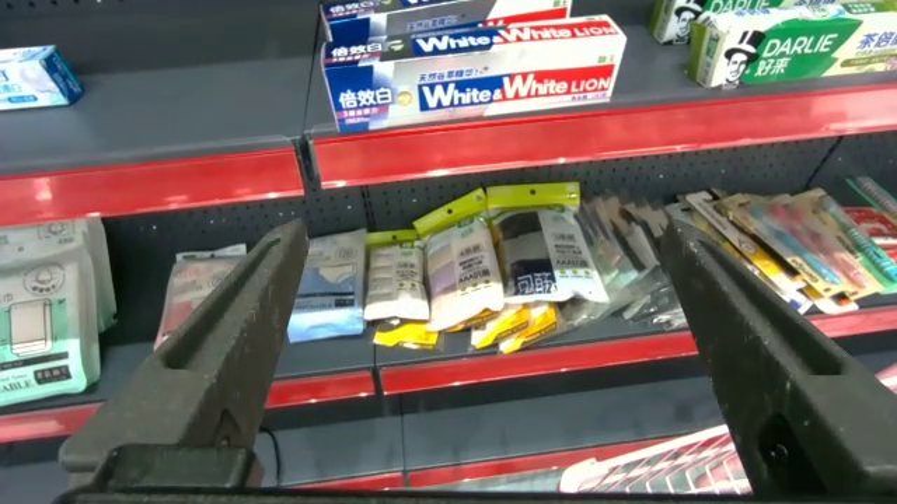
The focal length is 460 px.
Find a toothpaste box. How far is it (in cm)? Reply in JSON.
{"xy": [478, 72], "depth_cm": 34.3}
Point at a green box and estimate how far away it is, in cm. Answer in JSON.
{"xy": [761, 46], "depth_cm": 36.8}
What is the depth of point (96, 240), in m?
0.723
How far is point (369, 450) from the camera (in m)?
0.957
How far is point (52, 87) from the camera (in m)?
0.401
